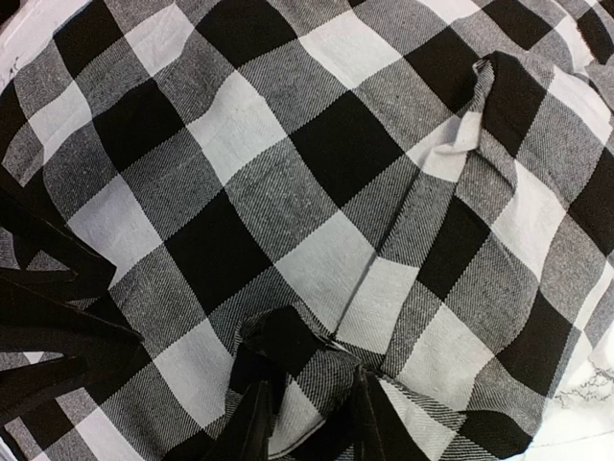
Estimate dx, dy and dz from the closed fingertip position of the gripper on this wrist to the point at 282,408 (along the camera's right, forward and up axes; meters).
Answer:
(-0.006, -0.006, -0.001)

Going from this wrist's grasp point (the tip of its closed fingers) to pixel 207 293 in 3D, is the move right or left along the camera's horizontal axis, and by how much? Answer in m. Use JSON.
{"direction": "left", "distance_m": 0.041}

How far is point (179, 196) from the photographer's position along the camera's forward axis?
14.3 centimetres

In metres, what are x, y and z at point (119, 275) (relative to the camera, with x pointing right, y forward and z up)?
(-0.085, 0.139, -0.022)

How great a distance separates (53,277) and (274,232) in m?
0.09

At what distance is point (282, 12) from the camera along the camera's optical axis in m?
0.14

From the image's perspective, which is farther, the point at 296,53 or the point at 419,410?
the point at 296,53

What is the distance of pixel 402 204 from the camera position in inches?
5.47

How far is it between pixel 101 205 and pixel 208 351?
8.5cm

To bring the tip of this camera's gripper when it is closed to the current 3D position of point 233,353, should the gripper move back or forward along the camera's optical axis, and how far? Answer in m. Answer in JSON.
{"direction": "forward", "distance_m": 0.039}

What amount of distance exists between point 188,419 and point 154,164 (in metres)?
0.12

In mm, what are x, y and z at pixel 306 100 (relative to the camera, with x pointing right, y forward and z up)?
(3, 148, 60)

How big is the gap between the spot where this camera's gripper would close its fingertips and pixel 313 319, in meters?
0.05

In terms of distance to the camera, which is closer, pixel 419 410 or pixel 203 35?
pixel 419 410

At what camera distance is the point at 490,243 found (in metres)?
0.12

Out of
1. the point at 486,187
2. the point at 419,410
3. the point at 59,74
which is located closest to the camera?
the point at 419,410

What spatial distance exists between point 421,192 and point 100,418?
0.19 meters

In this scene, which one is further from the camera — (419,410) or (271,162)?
(271,162)

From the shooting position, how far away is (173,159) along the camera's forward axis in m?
0.15

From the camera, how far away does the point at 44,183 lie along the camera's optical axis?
13.2 centimetres

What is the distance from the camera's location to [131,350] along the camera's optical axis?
0.09 meters

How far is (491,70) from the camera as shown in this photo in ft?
0.39

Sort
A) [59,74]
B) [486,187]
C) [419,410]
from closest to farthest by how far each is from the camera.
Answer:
[419,410]
[486,187]
[59,74]

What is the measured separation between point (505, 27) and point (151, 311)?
0.26m

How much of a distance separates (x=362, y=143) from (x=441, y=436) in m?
0.12

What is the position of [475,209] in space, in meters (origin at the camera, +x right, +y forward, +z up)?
(0.075, 0.128, 0.008)

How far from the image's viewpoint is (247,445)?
61 millimetres
